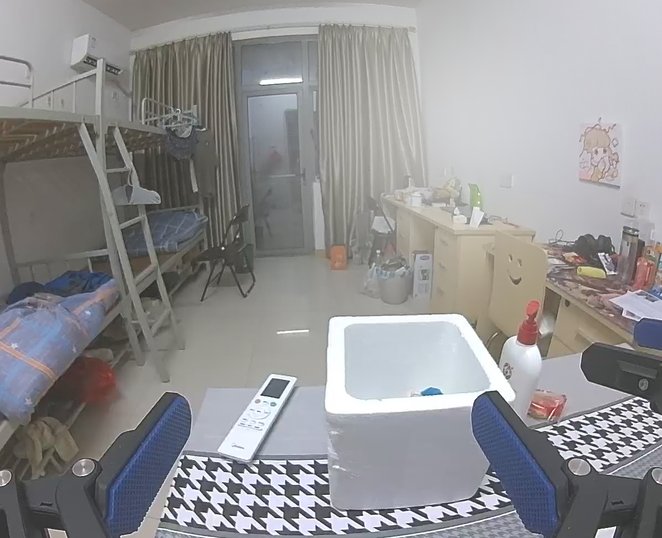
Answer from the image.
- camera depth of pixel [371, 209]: 3.4 m
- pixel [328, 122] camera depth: 3.5 m
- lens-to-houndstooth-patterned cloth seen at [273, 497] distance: 0.3 m
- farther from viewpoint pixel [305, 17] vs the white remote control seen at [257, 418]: pixel [305, 17]
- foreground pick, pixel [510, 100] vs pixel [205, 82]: pixel [510, 100]
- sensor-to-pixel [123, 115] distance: 3.1 m
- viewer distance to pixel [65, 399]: 1.3 m
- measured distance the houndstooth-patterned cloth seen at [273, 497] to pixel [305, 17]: 4.3 m
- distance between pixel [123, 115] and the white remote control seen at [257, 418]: 4.1 m
